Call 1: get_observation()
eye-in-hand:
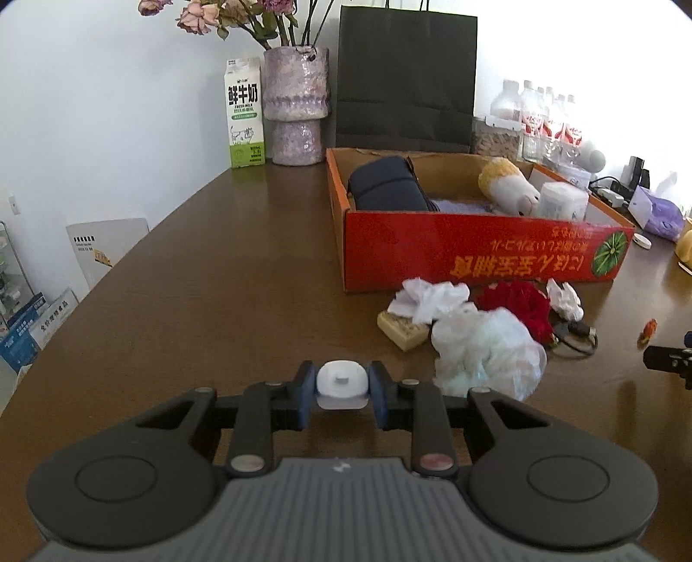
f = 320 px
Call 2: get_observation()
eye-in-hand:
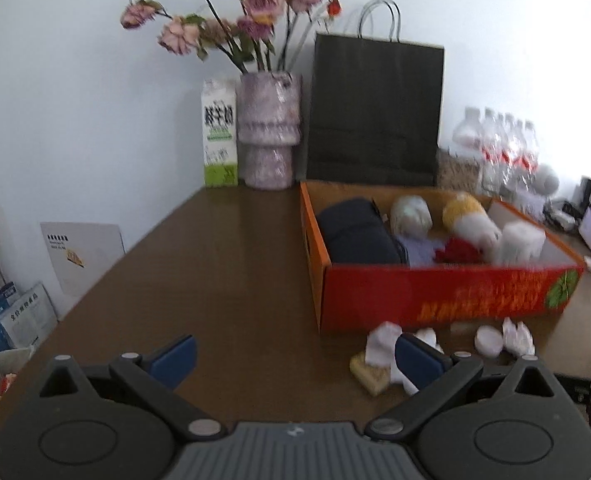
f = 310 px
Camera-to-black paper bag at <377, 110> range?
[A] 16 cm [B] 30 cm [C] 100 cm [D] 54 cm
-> [D] 54 cm
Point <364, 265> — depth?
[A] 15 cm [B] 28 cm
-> [B] 28 cm
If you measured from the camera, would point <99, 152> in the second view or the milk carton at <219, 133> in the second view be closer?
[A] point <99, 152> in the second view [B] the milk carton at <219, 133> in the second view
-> [B] the milk carton at <219, 133> in the second view
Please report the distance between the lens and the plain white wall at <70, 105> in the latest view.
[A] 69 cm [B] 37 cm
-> [A] 69 cm
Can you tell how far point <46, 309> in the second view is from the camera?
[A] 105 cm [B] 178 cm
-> [A] 105 cm
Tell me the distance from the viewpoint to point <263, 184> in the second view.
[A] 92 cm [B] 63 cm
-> [B] 63 cm
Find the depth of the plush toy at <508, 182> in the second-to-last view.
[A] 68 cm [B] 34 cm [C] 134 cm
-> [B] 34 cm
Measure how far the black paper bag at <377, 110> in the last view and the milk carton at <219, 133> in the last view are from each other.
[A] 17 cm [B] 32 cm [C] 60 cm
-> [B] 32 cm
